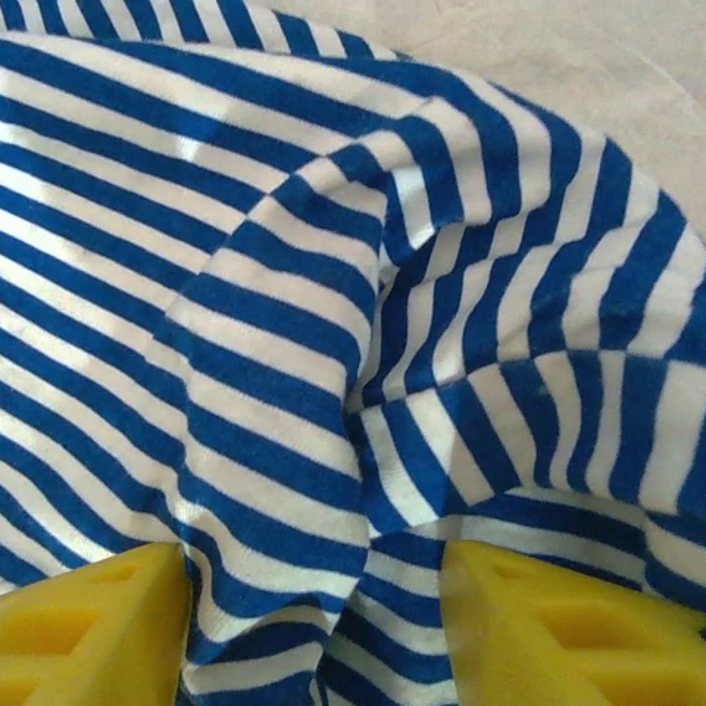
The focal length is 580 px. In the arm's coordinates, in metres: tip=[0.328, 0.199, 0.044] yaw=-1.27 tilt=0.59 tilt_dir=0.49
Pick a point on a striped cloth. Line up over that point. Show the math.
Striped cloth: at (305, 308)
Where the gripper would land: (312, 572)
Gap right in the image: about 0.001 m
Gap up in the image: about 0.043 m
Image right, in the arm's axes = (cos(yaw), sin(yaw)) = (cos(-1.27), sin(-1.27)) = (0.296, -0.955)
Image up, in the arm's axes = (-sin(yaw), cos(yaw)) = (0.955, 0.296)
Move = gap right * image right + gap up * image up = 0.001 * (0.296, -0.955) + 0.043 * (0.955, 0.296) = (0.041, 0.012) m
Target = tip + move = (0.328, 0.199) + (0.041, 0.012) = (0.369, 0.211) m
Distance to move = sqrt(0.041^2 + 0.012^2) = 0.043 m
Lined up before moving (within 0.02 m)? 0.043 >= 0.02, so no
